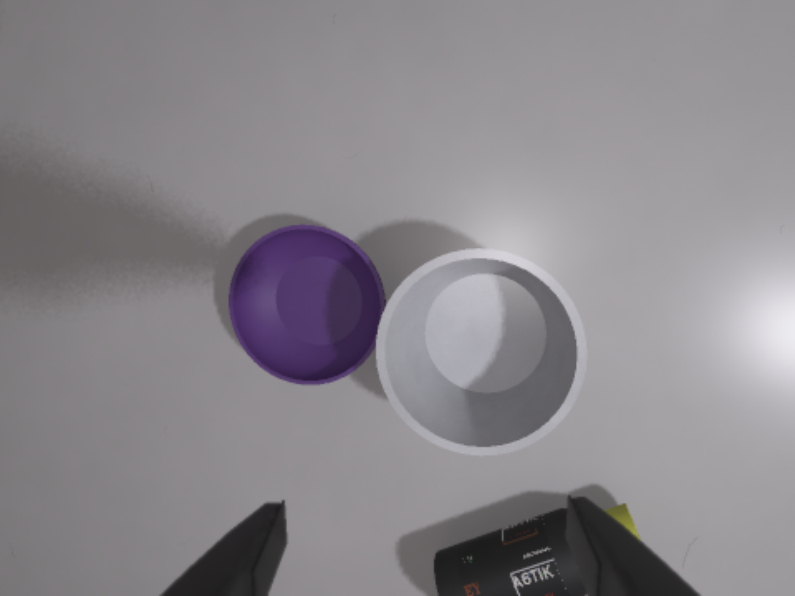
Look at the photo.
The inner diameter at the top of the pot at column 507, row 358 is 10 cm.
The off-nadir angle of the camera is 14°.
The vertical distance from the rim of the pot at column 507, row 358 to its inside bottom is 6 cm.
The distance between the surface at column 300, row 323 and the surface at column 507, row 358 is 13 cm.
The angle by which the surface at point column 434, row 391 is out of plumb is 14°.
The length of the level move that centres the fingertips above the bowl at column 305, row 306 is 10 cm.
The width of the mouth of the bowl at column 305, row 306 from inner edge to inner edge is 9 cm.
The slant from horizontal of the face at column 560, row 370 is 78°.
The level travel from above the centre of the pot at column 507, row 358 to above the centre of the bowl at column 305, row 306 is 10 cm.
